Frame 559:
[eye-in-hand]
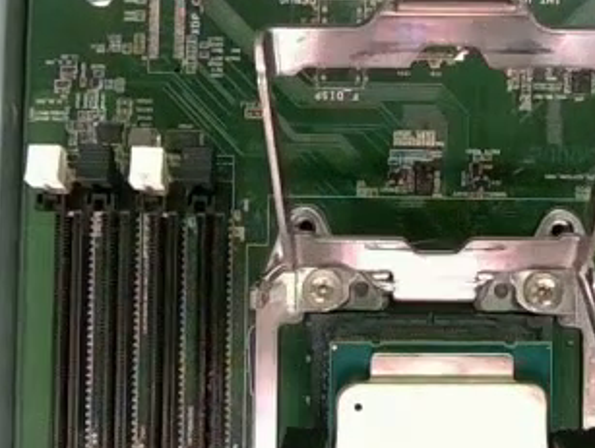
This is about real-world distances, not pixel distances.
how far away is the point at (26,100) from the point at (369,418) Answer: Roughly 4.0 inches.
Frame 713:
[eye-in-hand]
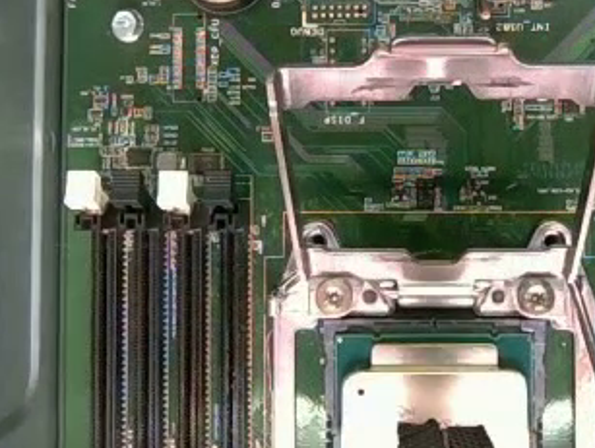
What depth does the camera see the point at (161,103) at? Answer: I'd estimate 7.5 inches.
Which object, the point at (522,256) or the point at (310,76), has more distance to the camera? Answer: The point at (522,256), by depth.
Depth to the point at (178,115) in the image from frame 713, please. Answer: 7.4 inches.
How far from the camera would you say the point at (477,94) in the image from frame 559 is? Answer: About 6.4 inches from the camera.
